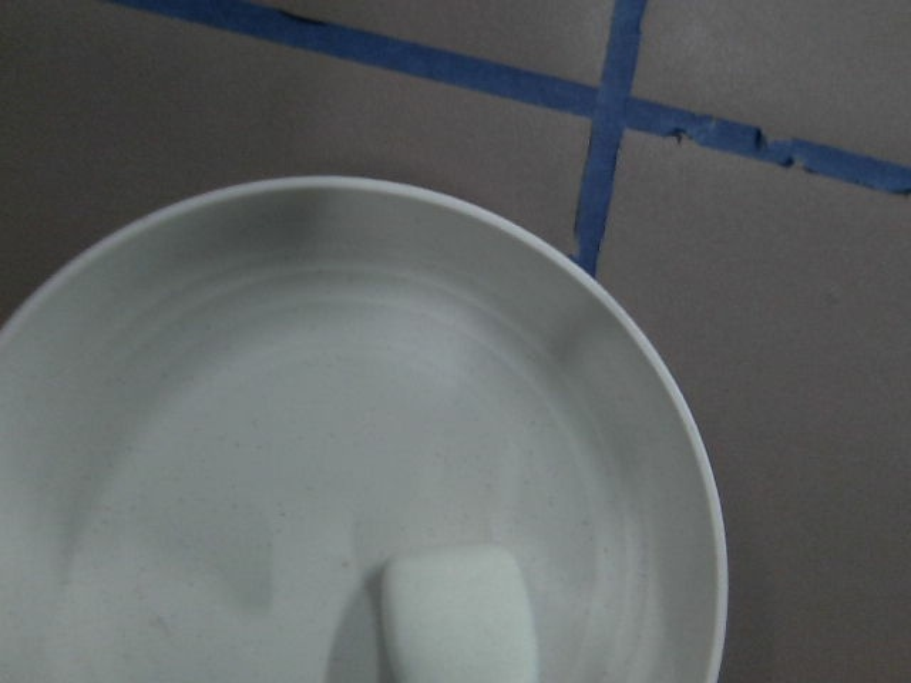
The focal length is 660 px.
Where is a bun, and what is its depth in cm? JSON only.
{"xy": [456, 621], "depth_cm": 18.3}
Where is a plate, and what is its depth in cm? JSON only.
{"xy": [286, 413], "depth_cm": 18.8}
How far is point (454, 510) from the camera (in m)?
0.19
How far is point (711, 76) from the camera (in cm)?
20.3
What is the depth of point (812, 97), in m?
0.20
